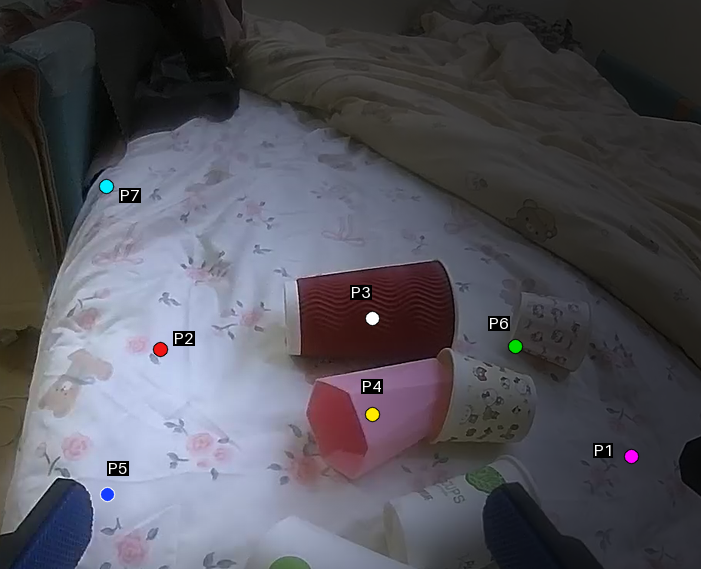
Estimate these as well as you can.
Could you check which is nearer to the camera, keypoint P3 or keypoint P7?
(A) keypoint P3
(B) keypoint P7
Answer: A
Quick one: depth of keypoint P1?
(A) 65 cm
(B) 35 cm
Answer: B
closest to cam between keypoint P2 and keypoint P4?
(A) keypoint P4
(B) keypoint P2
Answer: A
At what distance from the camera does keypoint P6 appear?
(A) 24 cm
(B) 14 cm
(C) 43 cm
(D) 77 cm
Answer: C
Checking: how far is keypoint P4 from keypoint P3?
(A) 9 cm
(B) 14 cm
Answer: A
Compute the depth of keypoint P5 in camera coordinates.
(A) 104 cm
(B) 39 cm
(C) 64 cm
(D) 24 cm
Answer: D
